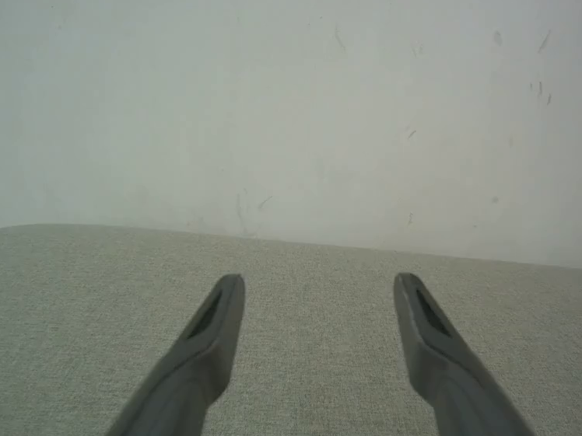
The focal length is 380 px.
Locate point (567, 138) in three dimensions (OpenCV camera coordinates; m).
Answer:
(0.407, -0.120, 0.530)

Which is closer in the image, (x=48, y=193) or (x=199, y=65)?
(x=199, y=65)

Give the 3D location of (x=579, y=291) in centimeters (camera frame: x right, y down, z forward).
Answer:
(32.6, 8.1, 38.9)

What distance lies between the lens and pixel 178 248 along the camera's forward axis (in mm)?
428

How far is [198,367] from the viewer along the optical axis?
0.242 feet

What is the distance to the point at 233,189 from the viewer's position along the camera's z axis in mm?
602

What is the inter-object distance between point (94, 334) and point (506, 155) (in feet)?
1.841

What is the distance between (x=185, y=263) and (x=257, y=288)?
3.47 inches

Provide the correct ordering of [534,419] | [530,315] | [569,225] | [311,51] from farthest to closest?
[569,225] > [311,51] > [530,315] > [534,419]

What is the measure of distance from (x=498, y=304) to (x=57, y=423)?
0.363 m

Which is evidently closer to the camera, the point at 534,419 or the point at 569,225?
the point at 534,419

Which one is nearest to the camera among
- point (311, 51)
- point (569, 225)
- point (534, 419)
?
point (534, 419)

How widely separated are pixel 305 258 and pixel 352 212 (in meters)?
0.203

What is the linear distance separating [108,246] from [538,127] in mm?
583

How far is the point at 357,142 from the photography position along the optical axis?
0.558 metres

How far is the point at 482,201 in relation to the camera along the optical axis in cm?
57.7

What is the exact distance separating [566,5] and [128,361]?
0.627 meters

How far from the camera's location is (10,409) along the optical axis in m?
0.227

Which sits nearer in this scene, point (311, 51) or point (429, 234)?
point (311, 51)

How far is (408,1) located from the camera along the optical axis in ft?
1.596

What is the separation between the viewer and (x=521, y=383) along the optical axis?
25.0cm

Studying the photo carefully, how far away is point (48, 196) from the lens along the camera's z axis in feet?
2.065

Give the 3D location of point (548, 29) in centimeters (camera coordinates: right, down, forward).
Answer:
(33.5, -24.8, 48.1)
